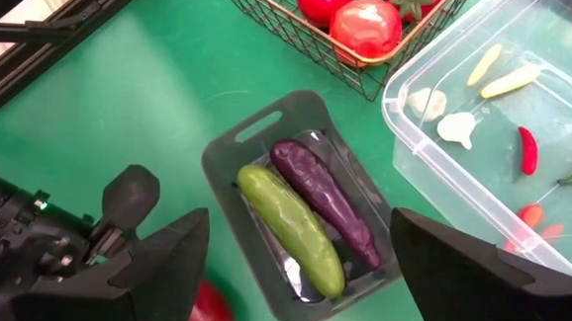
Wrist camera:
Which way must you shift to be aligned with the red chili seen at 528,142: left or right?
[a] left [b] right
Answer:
[b] right
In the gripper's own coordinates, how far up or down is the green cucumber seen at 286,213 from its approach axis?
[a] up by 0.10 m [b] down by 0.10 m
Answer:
[b] down by 0.10 m
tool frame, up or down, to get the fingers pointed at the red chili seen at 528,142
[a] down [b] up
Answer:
[a] down
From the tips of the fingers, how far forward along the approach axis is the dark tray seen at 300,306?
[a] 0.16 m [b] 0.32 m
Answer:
[a] 0.16 m
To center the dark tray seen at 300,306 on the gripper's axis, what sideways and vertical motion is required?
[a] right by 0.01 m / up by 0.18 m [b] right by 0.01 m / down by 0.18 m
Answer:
[b] right by 0.01 m / down by 0.18 m
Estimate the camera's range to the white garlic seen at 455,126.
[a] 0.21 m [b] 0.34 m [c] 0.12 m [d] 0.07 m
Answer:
[b] 0.34 m
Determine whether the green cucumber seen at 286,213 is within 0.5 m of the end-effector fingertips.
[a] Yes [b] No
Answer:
[a] Yes
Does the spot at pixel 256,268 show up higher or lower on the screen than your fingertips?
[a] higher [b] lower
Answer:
[b] lower
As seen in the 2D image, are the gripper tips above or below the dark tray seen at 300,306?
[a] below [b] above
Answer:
[b] above
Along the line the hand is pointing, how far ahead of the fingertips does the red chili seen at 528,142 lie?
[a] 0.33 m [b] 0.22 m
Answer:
[b] 0.22 m
